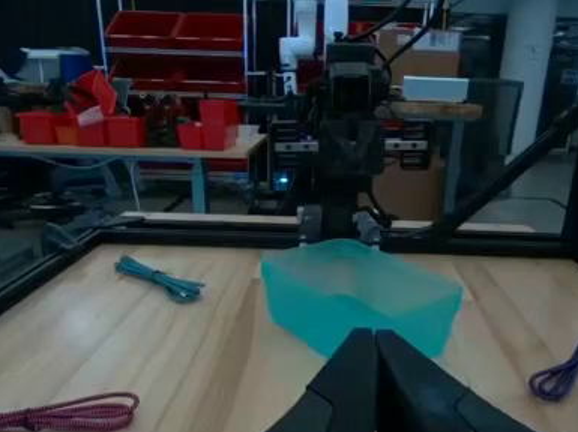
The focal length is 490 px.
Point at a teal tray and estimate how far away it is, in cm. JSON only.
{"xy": [343, 288], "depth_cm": 47.0}
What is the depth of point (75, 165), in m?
3.290
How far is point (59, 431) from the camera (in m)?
0.354
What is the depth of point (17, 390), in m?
0.395
